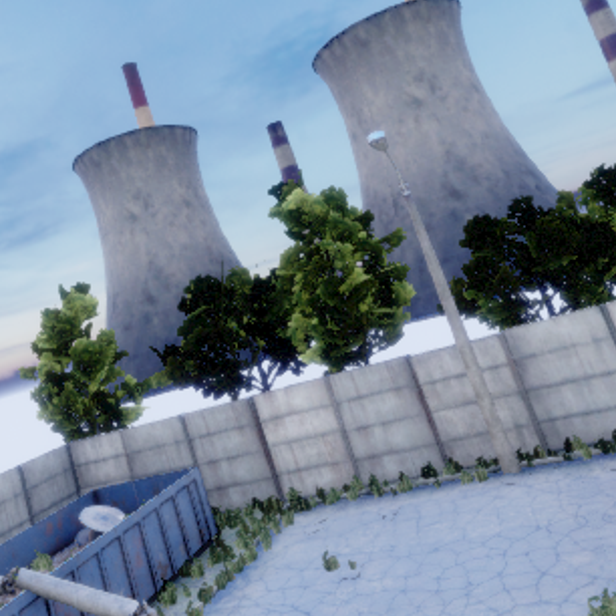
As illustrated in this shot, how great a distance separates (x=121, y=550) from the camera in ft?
56.7

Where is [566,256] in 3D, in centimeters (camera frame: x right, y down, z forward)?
(848, -199, 2378)

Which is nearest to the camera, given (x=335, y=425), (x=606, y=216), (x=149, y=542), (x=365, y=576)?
(x=365, y=576)

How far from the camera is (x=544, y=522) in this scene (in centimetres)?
1699

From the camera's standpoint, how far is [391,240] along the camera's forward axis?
2431 centimetres

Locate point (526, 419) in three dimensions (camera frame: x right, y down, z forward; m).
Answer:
(6.27, 3.11, 21.76)

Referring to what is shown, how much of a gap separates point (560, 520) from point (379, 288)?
9575 mm

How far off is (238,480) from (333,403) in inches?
183

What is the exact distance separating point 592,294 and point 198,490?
49.0 feet

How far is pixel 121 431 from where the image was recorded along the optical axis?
25637 millimetres

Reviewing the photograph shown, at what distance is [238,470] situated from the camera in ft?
80.4

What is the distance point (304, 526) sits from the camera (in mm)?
21129

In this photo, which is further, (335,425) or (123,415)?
(123,415)

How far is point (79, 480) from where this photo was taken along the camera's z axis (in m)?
26.6

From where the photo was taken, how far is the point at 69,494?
85.1ft

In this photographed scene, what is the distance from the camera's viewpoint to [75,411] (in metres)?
27.9

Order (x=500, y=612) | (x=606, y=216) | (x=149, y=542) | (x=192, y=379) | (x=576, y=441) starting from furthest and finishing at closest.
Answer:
(x=192, y=379), (x=606, y=216), (x=576, y=441), (x=149, y=542), (x=500, y=612)

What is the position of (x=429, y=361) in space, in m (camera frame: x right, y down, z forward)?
(3.62, 1.50, 22.16)

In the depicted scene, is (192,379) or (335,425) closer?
(335,425)

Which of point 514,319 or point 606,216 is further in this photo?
point 606,216

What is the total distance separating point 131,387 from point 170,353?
3204 millimetres

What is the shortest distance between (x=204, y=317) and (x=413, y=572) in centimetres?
1456

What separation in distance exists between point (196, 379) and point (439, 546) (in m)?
16.8
